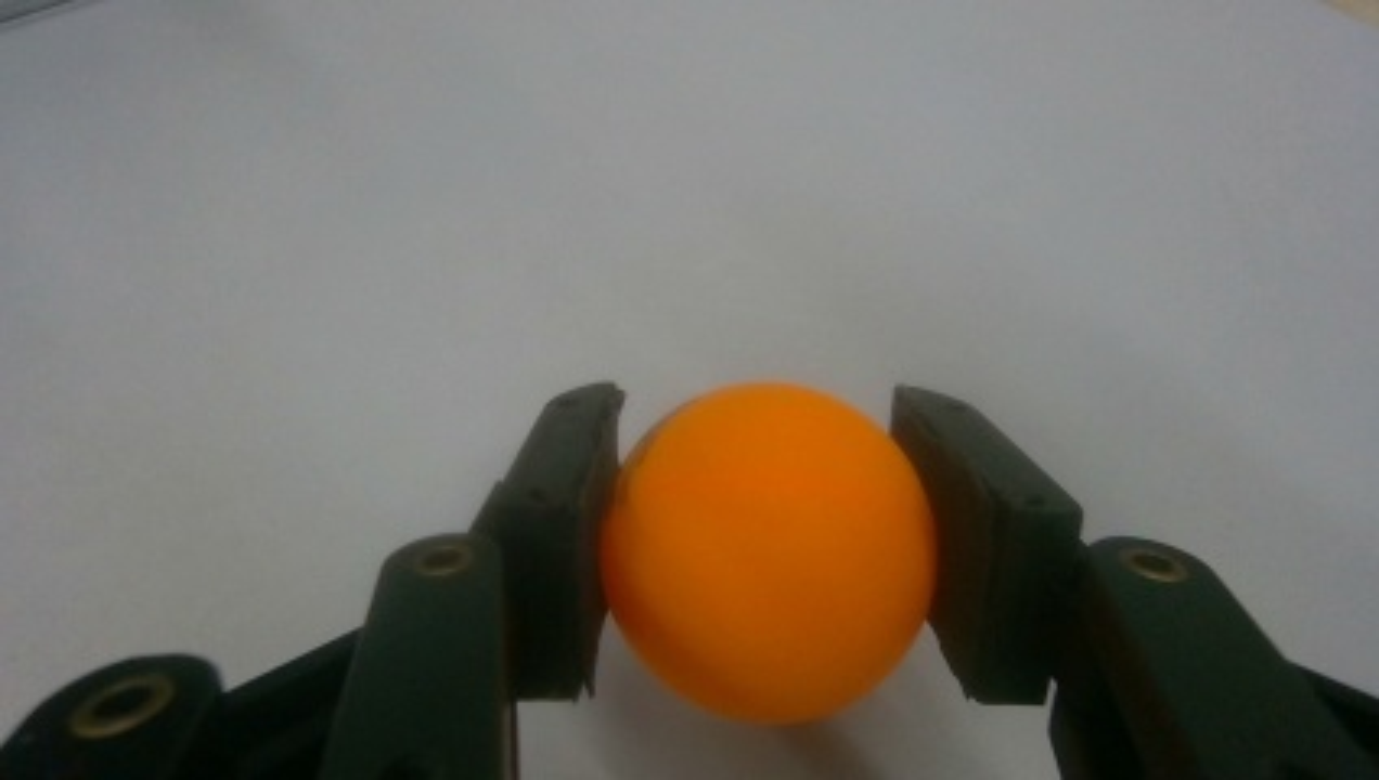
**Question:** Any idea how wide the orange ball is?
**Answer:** around 35 mm

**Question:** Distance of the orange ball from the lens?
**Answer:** around 66 mm

